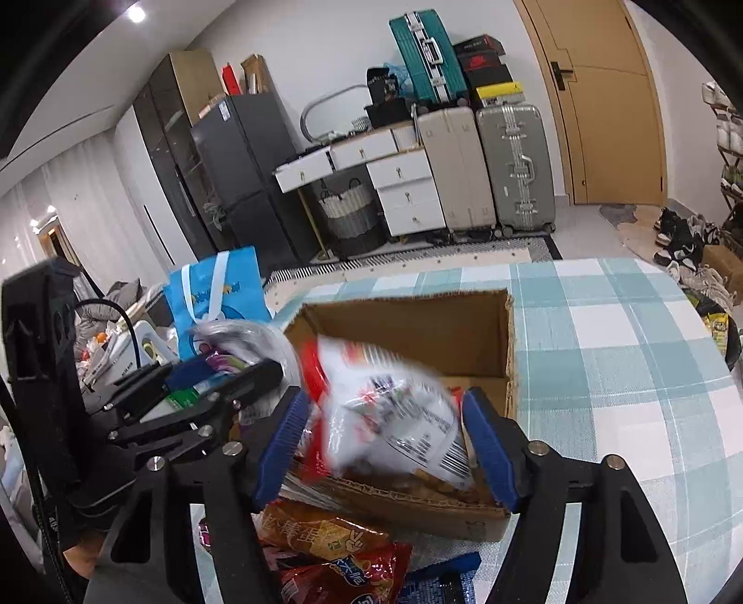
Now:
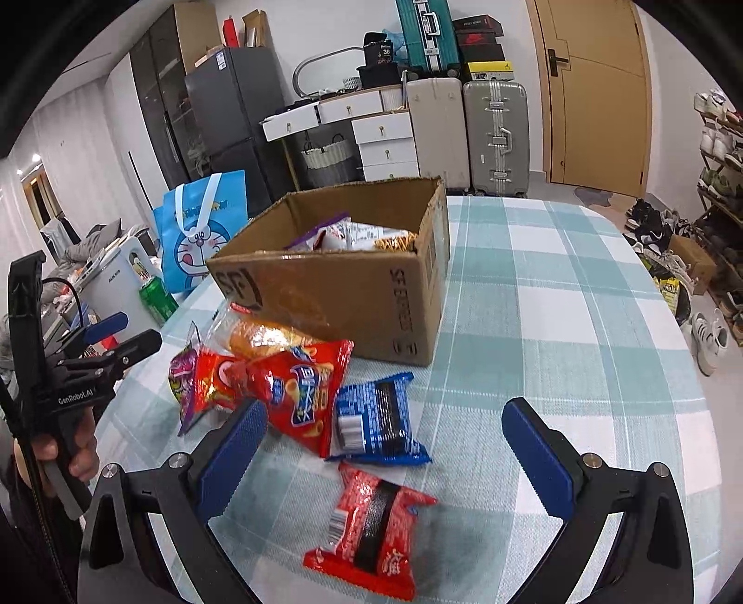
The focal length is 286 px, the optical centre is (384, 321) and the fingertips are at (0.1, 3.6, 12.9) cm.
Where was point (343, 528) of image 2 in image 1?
out of view
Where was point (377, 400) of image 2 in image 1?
[442, 601]
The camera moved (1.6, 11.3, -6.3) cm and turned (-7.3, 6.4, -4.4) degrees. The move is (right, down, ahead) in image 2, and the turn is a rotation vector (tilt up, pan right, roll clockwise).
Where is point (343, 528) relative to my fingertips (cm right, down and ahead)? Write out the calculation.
Match in image 1: out of view, so can't triangulate
Depth ≈ 13.9 cm
Right of the camera ≈ -2.5 cm
Down from the camera ≈ 12.6 cm
From the fingertips = (right, down, depth) − fingertips = (-2.5, 12.6, 13.9) − (0.1, 3.6, 12.9) = (-2.6, 9.0, 1.0) cm
Between the fingers? no
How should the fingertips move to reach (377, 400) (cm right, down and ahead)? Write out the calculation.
Match in image 1: (442, 601)
Lens distortion: too large to triangulate
Depth ≈ 20.3 cm
Right of the camera ≈ -0.5 cm
Down from the camera ≈ 5.8 cm
From the fingertips = (right, down, depth) − fingertips = (-0.5, 5.8, 20.3) − (0.1, 3.6, 12.9) = (-0.6, 2.2, 7.4) cm
Between the fingers? no
